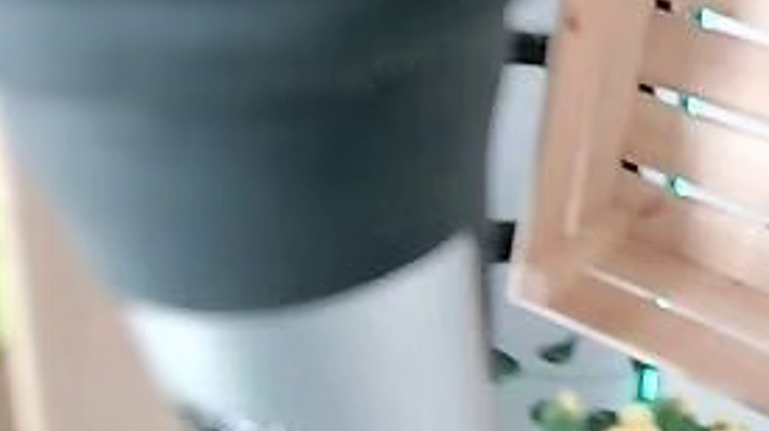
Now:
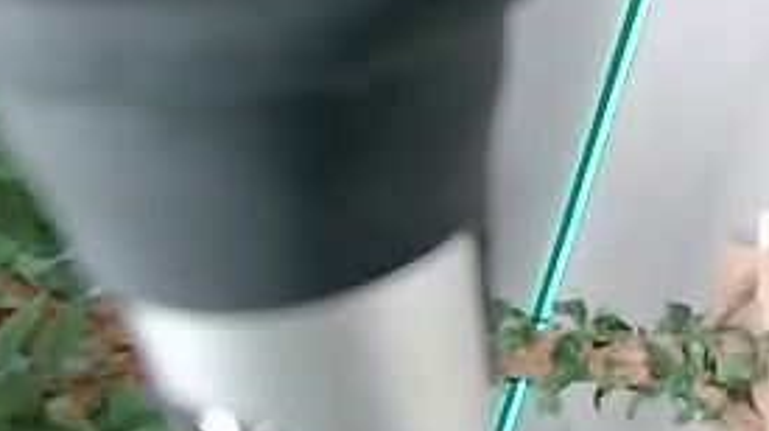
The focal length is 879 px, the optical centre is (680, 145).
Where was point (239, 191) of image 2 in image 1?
on the gripper
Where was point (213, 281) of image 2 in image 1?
on the gripper
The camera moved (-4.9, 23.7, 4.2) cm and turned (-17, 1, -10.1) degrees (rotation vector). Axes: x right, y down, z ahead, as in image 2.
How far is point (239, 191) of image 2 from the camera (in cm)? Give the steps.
Same point in image 1: it moves with the camera, so can't triangulate
Depth ≈ 6.1 cm
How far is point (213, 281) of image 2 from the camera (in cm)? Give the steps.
Same point in image 1: it moves with the camera, so can't triangulate
Depth ≈ 6.5 cm
